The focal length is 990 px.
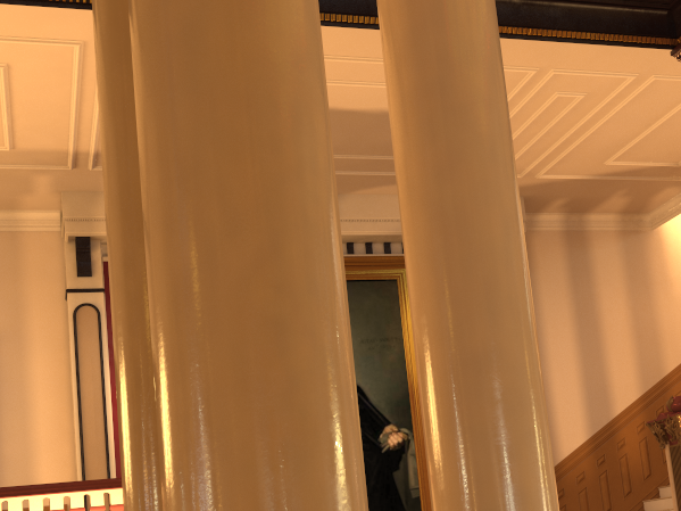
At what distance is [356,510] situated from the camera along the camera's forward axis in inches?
62.8

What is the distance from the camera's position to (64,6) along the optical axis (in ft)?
21.8

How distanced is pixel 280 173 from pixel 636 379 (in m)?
11.5

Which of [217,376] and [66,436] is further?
[66,436]

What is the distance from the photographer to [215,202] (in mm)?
1664

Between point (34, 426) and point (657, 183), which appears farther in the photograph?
point (657, 183)

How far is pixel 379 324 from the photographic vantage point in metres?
11.4

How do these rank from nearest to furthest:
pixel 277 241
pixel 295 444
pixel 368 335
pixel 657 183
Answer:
pixel 295 444
pixel 277 241
pixel 368 335
pixel 657 183

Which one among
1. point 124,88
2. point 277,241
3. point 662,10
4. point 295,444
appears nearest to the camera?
point 295,444

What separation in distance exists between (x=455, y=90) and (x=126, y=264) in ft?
3.39

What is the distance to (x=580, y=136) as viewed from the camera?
10479 millimetres

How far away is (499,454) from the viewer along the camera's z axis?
2543 millimetres

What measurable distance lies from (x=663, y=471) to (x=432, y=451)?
34.2 feet

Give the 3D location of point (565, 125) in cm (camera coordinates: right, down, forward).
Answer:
(225, -128, 1020)

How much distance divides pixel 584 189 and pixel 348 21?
18.7 feet

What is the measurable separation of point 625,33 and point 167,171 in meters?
6.76

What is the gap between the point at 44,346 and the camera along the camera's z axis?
10.5 metres

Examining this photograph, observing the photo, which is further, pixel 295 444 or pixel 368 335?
pixel 368 335

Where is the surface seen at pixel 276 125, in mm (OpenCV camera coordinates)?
(-109, -213, 1724)

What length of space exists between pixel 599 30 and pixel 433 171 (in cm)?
543

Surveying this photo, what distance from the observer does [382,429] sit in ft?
36.1

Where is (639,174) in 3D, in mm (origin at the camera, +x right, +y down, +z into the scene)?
(3489, -927, 11730)

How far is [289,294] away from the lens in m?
1.63
